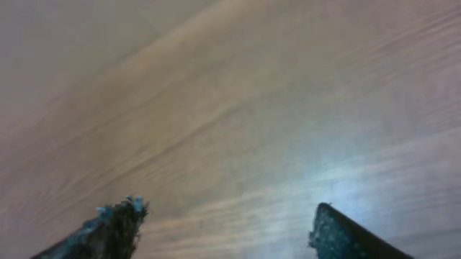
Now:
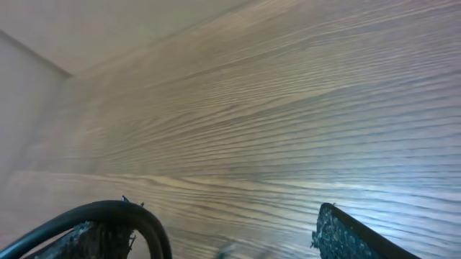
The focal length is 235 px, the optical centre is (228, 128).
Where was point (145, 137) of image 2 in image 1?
[60, 205]
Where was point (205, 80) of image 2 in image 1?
[114, 129]
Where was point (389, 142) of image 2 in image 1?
[276, 146]
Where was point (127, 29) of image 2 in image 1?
[18, 93]
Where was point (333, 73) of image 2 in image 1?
[223, 97]
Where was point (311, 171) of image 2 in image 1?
[223, 191]
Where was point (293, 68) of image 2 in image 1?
[191, 99]
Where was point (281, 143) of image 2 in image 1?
[193, 172]
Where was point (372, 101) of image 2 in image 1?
[257, 114]
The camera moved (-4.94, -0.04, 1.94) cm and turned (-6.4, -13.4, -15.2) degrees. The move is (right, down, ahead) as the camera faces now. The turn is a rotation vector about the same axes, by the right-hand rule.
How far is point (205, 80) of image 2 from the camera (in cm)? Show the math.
Match in image 1: (114, 129)
Lens distortion: small
Without the rotation = (114, 129) rotated by (6.4, 13.4, 15.2) degrees = (181, 83)
Shift in x = 181 − 205 = -24 px
Pixels from centre = 181 − 228 = -47 px
Depth = (focal length × move right − pixels from centre × move ahead) / shift = (235 × (-4.94) − (-47) × 1.94) / (-24) = (-1160.9 − (-91.18)) / (-24) = -1069.72 / (-24) = 44.6 cm
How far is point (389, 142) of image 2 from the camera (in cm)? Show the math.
Match in image 1: (276, 146)
Lens distortion: small
Without the rotation = (276, 146) rotated by (6.4, 13.4, 15.2) degrees = (333, 141)
Shift in x = 333 − 389 = -56 px
Pixels from centre = 333 − 228 = 105 px
Depth = (focal length × move right − pixels from centre × move ahead) / shift = (235 × (-4.94) − 105 × 1.94) / (-56) = (-1160.9 − 203.7) / (-56) = -1364.6 / (-56) = 24.4 cm
